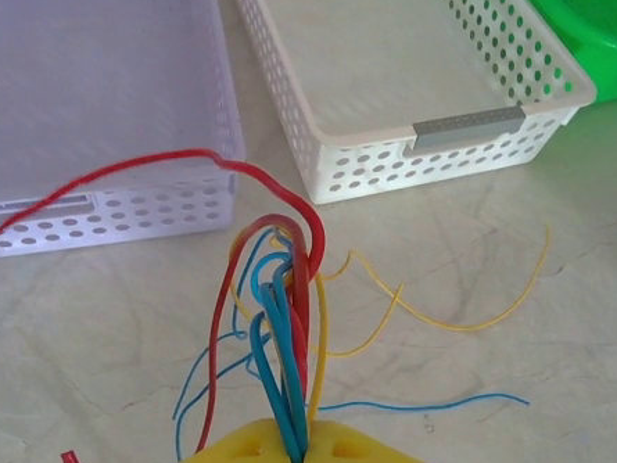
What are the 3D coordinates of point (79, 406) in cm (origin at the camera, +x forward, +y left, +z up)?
(31.6, 13.6, -10.4)

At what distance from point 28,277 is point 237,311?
0.465 feet

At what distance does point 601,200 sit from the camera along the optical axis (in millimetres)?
440

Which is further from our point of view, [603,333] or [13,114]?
[13,114]

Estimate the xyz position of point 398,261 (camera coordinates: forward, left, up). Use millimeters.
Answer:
(391, -64, -21)

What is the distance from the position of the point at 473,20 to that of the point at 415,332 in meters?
0.30

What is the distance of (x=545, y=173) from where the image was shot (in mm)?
450

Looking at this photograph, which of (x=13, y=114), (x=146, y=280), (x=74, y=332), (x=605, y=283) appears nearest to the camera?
(x=74, y=332)

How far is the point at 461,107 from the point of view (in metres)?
0.47

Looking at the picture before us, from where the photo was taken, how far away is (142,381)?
1.074 feet

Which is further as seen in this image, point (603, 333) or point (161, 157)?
point (161, 157)

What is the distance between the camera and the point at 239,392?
33.0cm

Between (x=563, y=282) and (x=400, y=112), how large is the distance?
18.8cm

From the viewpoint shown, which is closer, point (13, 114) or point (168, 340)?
point (168, 340)

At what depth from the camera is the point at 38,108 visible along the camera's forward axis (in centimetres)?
43.1

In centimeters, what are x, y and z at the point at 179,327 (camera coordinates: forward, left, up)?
(34.8, 8.3, -6.2)

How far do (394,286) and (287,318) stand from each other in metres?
0.30

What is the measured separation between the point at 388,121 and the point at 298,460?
410 mm

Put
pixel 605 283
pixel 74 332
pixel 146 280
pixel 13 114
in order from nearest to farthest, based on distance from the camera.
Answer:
pixel 74 332, pixel 146 280, pixel 605 283, pixel 13 114

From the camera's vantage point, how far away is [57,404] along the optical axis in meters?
0.32

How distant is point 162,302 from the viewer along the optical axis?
1.168 ft

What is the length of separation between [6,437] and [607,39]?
0.47 m

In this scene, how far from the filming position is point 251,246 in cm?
38.5
